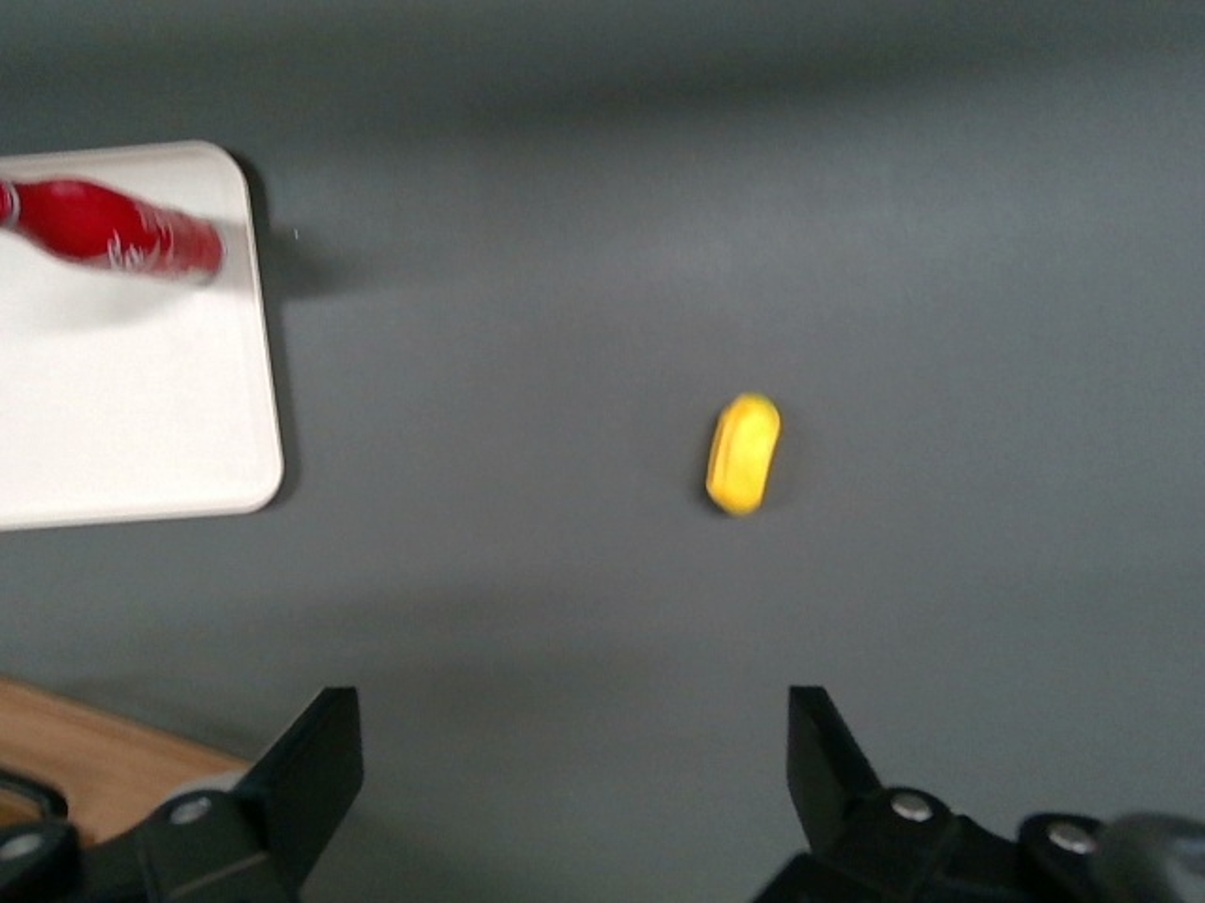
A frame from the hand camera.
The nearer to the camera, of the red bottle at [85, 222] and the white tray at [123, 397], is the red bottle.
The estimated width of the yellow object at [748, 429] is 4.2 centimeters.
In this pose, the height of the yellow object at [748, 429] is 4.4 centimeters.
